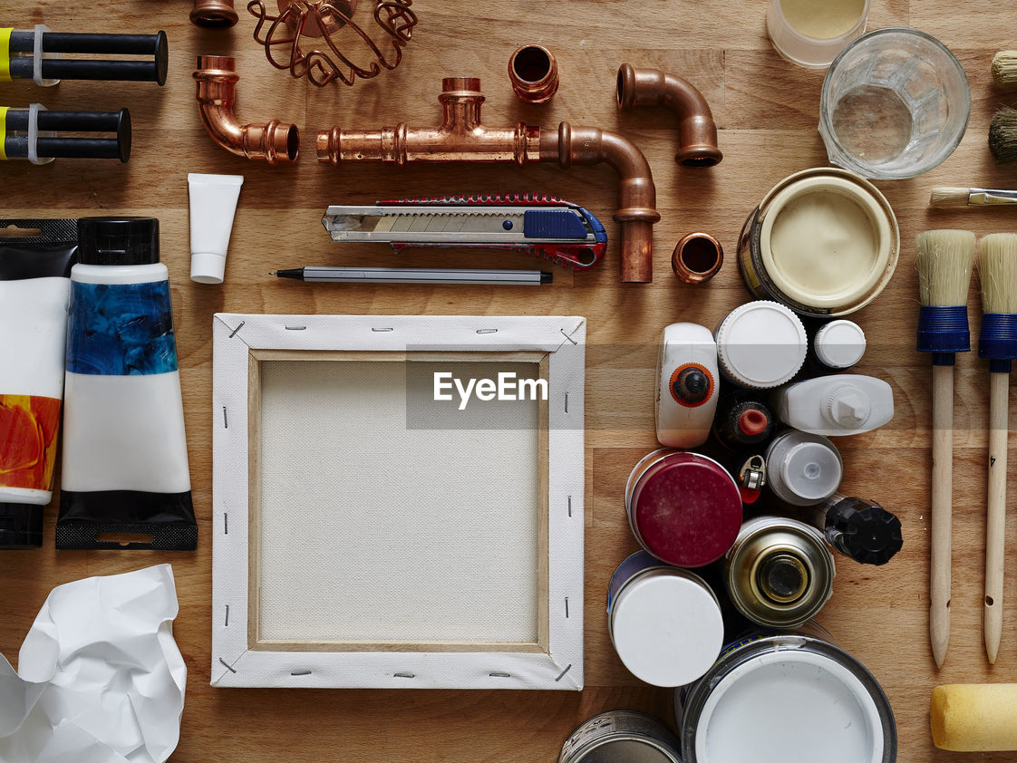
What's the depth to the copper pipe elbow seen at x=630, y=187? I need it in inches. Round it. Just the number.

18

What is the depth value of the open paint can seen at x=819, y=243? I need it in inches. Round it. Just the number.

18

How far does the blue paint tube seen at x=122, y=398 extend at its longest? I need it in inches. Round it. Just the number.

7

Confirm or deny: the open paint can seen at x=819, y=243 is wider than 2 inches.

yes

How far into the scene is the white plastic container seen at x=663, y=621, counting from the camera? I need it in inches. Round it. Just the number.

17

